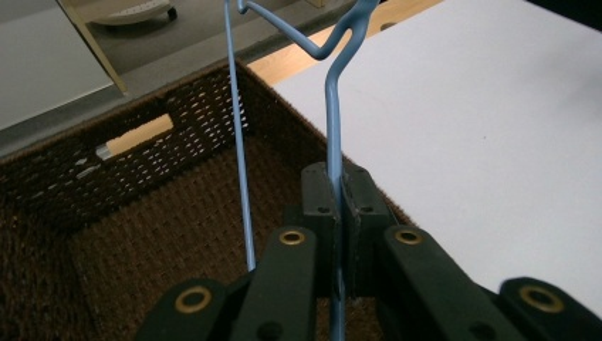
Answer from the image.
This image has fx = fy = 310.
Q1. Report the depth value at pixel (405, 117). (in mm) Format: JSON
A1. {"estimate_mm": 444}

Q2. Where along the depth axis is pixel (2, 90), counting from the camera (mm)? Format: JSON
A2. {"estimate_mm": 1078}

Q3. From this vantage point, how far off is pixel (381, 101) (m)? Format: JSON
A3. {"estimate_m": 0.463}

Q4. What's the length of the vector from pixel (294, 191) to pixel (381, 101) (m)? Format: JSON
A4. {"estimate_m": 0.203}

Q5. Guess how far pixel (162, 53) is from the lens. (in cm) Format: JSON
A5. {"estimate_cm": 152.0}

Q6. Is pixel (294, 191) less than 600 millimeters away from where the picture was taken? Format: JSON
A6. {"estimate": true}

